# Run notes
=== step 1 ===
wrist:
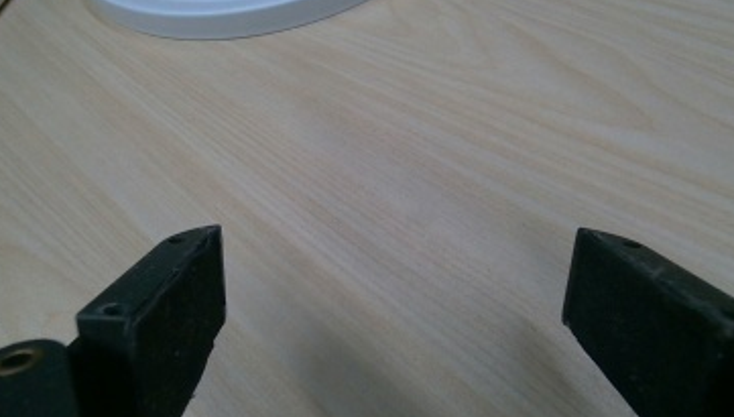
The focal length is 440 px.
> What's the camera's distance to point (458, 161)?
roughly 14.6 centimetres
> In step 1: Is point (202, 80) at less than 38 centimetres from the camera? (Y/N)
Y
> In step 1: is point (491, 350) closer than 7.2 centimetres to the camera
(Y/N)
N
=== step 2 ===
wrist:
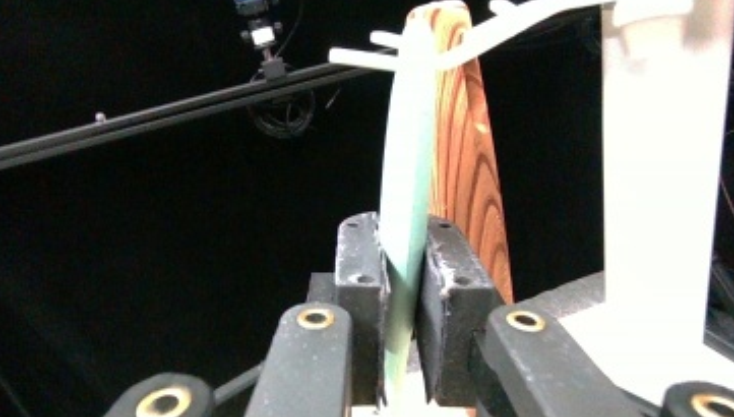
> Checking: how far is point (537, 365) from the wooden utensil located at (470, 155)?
roughly 4.2 centimetres
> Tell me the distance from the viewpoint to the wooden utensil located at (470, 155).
roughly 8.8 centimetres
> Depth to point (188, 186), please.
roughly 96.5 centimetres
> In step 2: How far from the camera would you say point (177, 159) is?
roughly 93.7 centimetres
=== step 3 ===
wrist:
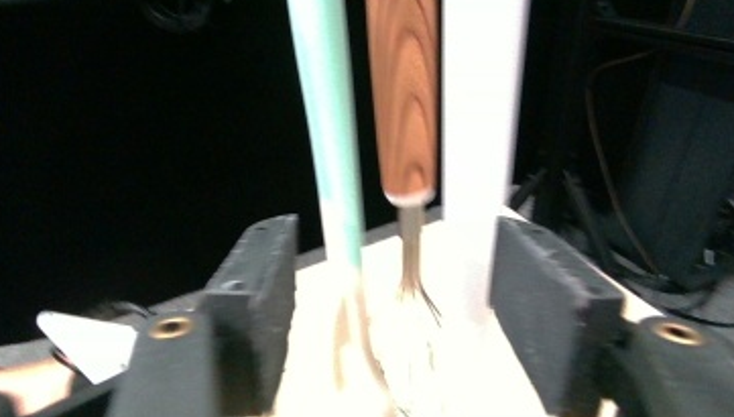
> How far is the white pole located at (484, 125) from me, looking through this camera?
roughly 11.9 centimetres
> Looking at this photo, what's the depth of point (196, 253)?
roughly 115.2 centimetres
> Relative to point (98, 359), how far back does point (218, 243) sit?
roughly 89.0 centimetres
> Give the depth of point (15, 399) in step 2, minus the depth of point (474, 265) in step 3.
89.4 centimetres
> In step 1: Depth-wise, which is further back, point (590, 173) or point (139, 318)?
point (590, 173)
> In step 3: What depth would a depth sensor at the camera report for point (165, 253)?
roughly 111.8 centimetres
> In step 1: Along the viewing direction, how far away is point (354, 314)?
roughly 12.3 centimetres
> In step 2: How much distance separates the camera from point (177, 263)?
roughly 102.3 centimetres
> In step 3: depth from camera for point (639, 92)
roughly 124.4 centimetres
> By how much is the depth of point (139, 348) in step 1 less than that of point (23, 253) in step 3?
92.1 centimetres
